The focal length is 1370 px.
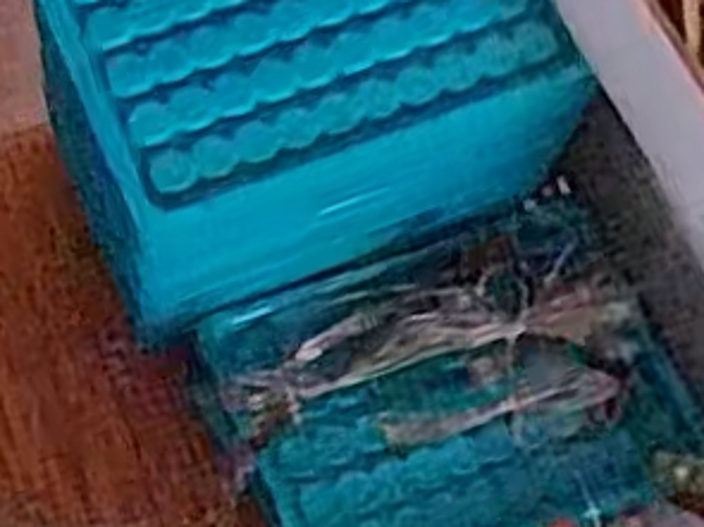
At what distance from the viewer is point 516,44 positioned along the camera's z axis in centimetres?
37.1

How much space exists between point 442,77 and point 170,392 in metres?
0.119

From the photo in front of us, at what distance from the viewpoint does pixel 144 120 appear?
35.4 centimetres

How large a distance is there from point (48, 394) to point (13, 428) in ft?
0.049

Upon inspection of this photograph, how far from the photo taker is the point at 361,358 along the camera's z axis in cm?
40.2

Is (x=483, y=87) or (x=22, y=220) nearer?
(x=483, y=87)

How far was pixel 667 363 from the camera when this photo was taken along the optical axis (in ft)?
1.316

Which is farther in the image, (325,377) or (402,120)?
(325,377)

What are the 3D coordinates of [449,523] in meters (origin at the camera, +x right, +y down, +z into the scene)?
(0.028, 0.075, 0.400)

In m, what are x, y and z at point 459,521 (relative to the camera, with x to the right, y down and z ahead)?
(0.030, 0.074, 0.401)

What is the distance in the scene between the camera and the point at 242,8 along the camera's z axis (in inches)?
14.44

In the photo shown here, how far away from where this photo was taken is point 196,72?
360 mm

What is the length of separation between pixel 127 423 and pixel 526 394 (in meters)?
0.116

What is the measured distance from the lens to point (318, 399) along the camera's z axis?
39.8 centimetres

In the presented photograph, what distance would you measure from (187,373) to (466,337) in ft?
0.266

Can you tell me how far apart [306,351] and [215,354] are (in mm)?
27

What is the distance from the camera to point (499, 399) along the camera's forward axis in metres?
0.404

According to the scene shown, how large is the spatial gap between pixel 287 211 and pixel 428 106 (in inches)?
1.81

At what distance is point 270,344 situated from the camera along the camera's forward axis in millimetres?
399

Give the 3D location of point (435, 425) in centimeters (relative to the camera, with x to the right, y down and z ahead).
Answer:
(2.4, 4.7, 40.2)

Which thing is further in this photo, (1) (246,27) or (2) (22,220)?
(2) (22,220)
